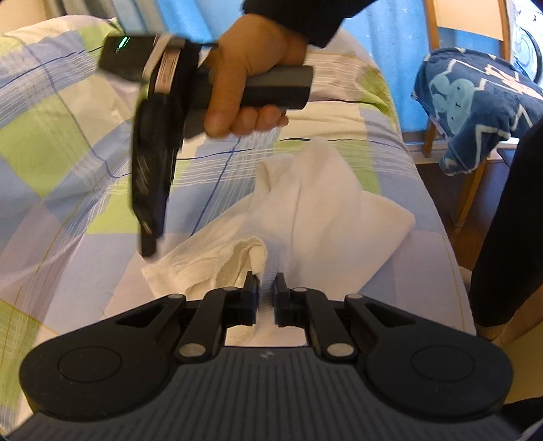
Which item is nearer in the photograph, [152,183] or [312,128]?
[152,183]

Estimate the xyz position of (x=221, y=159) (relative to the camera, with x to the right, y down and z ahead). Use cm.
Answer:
(-7.2, -8.9, 38.7)

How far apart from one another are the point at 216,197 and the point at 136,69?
207mm

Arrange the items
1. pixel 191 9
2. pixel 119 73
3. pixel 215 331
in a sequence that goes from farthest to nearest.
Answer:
pixel 191 9 > pixel 119 73 > pixel 215 331

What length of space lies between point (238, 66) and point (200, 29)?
25.21 inches

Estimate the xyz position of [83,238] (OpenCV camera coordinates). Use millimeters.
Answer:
(-294, 36, 327)

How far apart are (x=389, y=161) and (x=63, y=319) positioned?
470mm

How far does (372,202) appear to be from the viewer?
220 millimetres

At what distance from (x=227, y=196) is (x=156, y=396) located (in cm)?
28.3

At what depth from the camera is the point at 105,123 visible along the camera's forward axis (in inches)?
17.12

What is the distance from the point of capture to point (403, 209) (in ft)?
0.71

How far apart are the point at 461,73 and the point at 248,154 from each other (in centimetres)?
59.3

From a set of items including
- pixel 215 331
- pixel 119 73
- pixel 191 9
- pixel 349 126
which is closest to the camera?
pixel 215 331

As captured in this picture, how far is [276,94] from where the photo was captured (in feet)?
0.55

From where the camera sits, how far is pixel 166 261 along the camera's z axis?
0.25 meters

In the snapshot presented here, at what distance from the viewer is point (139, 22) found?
1.593 ft

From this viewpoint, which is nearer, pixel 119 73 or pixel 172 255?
pixel 119 73

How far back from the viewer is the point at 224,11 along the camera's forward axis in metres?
0.51

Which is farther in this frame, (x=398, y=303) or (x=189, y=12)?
(x=189, y=12)

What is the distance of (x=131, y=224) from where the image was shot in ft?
1.06

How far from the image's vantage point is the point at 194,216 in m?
0.30

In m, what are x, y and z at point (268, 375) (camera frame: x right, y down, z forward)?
(0.000, 0.039, 0.053)

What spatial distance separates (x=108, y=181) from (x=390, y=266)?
496 mm
